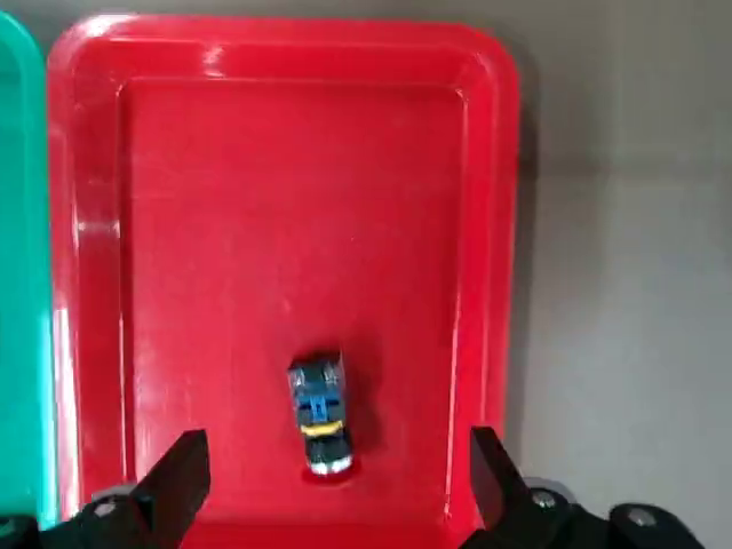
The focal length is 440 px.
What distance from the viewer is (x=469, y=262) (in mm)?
272

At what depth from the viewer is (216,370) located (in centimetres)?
28.7

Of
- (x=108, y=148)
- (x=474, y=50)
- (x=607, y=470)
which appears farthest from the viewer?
(x=607, y=470)

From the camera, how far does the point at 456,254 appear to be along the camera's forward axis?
0.921 feet

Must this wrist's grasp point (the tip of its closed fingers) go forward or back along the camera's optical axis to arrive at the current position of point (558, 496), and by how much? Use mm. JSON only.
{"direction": "back", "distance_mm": 61}

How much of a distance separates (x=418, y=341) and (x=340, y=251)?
0.077 m

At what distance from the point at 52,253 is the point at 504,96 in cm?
27.2

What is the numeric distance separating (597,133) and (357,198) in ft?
0.519

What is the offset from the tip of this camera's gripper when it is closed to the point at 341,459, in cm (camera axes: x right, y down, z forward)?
(-0.7, 5.3, 10.6)

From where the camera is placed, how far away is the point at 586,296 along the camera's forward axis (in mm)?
287

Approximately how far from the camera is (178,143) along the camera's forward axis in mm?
275

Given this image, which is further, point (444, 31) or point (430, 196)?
point (430, 196)

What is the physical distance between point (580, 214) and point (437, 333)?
120 millimetres

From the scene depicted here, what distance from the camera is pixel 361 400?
28.9 cm

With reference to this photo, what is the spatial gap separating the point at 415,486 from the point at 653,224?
0.758 feet

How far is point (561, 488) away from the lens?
11.71 inches

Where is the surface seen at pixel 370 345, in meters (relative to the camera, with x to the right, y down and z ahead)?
(0.002, 0.045, 0.286)

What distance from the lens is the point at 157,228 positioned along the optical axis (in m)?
0.279

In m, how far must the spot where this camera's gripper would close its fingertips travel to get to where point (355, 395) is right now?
0.135

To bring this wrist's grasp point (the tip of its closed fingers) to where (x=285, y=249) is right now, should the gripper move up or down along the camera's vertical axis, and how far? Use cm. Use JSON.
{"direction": "up", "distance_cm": 7.2}

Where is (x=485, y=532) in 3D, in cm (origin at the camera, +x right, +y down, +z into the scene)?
(2.1, 4.6, 7.9)

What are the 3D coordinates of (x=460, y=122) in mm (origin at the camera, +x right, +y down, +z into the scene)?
(58, -95, 274)

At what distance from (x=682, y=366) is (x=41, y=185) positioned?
0.414 m

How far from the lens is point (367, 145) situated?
10.87 inches

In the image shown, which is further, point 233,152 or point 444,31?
point 233,152

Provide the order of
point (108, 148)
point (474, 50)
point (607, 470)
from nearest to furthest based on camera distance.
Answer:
1. point (474, 50)
2. point (108, 148)
3. point (607, 470)

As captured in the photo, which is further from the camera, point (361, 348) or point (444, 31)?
point (361, 348)
